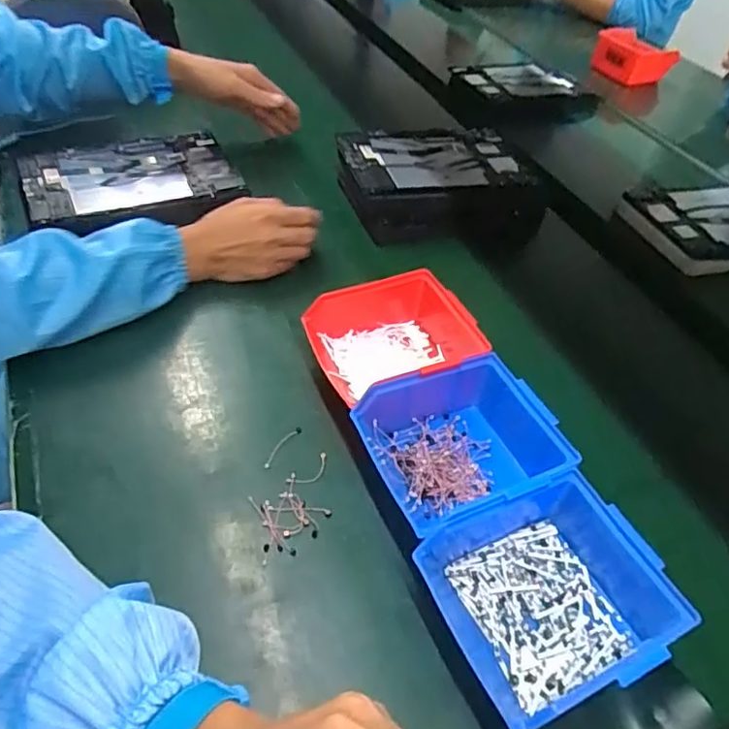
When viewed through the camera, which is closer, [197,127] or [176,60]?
[176,60]

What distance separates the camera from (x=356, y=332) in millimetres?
586

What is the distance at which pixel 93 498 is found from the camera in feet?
1.489

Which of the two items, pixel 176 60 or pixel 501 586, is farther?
pixel 176 60

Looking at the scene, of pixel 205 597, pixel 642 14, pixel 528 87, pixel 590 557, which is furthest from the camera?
pixel 642 14

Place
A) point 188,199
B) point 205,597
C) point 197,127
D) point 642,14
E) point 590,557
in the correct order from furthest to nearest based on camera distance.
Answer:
point 642,14, point 197,127, point 188,199, point 590,557, point 205,597

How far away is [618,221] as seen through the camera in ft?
2.776

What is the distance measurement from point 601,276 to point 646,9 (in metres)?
0.964

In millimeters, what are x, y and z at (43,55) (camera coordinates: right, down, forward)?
(-396, -380, 718)

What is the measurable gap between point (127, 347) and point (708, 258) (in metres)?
0.708

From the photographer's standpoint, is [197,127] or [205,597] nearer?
[205,597]

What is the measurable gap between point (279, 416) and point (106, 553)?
173mm

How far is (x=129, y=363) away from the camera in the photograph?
1.819 feet

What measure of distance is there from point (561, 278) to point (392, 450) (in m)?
0.498

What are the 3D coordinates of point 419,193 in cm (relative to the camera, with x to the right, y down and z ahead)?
(6.7, -20.9, 72.5)

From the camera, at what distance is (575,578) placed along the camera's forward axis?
1.462ft

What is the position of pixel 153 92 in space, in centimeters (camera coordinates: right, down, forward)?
(-27.6, -35.5, 76.6)

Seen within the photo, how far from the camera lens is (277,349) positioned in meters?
0.582

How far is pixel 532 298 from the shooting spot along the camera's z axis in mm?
901

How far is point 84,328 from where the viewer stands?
0.531m

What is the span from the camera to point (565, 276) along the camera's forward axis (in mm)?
866

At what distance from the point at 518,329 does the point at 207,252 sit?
1.123 feet

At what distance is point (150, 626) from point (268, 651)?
110 millimetres
